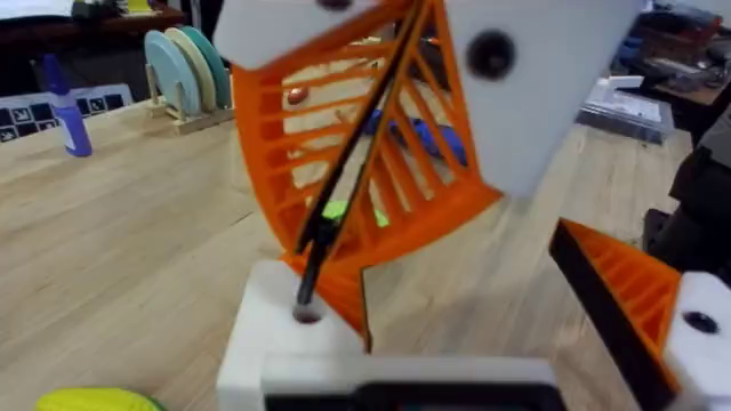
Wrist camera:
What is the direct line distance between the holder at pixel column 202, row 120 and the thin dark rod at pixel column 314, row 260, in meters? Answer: 0.500 m
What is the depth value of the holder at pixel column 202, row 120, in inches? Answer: 23.1 in
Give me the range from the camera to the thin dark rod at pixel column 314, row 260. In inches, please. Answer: 6.1 in
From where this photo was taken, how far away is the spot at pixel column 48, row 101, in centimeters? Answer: 132.7 cm
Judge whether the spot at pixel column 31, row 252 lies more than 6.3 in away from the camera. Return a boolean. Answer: true
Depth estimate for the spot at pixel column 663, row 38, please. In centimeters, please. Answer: 127.7 cm
